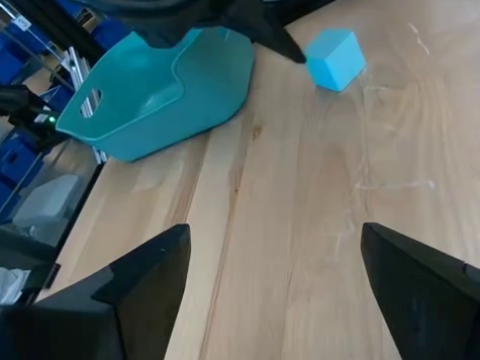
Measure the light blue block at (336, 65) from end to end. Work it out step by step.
Physical size ≈ 4.4 cm
Opposite edges: (323, 30), (345, 87)
Size in pixels = √((345 − 323)² + (87 − 30)²) = 61 px
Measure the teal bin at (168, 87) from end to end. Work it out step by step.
Physical size ≈ 22.0 cm
Opposite edges: (56, 128), (251, 46)
Size in pixels = √((251 − 56)² + (128 − 46)²) = 212 px
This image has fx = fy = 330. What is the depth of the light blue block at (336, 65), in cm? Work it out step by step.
Depth = focal length × physical size / size in pixels = 330 × 4.4 / 61 = 23.8 cm
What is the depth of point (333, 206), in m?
0.187
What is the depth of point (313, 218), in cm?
18.9
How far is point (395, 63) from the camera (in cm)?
22.6
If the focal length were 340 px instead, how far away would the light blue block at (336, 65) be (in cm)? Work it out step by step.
Depth = focal length × physical size / size in pixels = 340 × 4.4 / 61 = 24.5 cm
